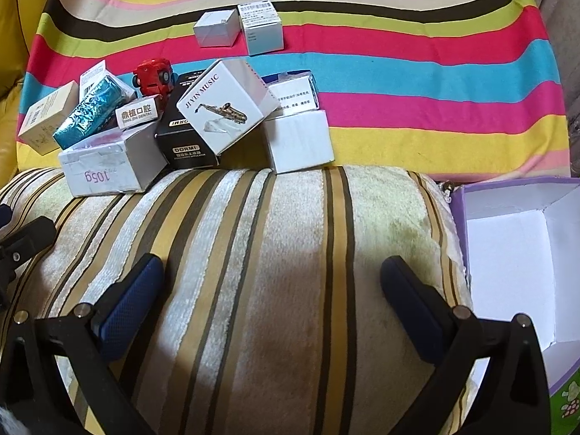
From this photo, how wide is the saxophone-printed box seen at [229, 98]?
About 4.9 cm
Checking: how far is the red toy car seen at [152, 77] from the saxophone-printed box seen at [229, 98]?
About 13.1 cm
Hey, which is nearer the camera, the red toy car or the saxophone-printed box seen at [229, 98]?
The saxophone-printed box
